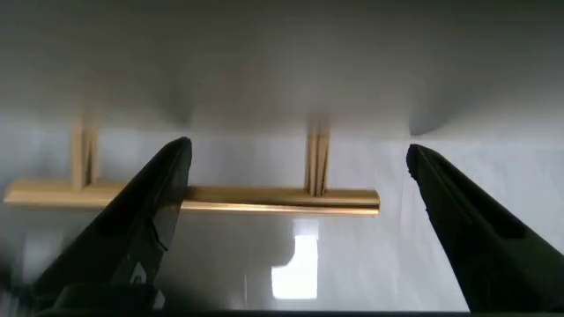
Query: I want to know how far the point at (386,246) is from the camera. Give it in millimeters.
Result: 501mm
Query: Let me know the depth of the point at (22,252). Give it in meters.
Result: 0.48m
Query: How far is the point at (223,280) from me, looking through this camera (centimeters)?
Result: 52cm
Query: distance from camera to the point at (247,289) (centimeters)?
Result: 52cm
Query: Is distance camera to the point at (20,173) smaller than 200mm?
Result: no
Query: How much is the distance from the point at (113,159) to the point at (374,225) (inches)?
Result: 18in
